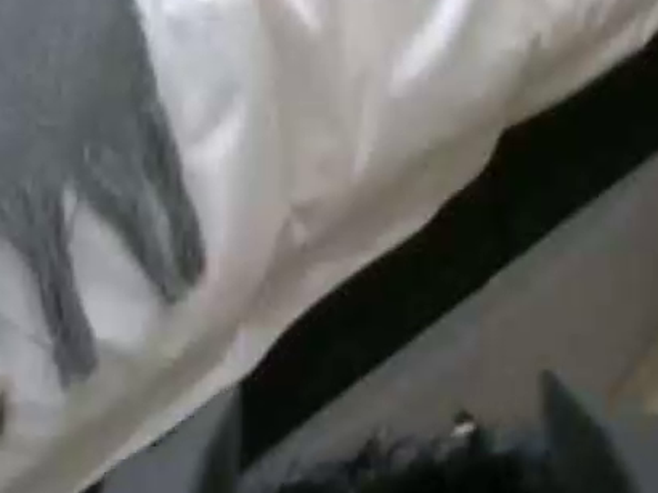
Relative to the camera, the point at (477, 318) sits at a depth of 772 millimetres.
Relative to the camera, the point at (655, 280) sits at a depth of 980 millimetres.
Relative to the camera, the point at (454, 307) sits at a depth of 780 millimetres.
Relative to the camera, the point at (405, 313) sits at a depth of 740 millimetres.
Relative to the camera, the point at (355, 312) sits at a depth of 699 millimetres.
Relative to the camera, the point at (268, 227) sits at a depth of 577 millimetres.
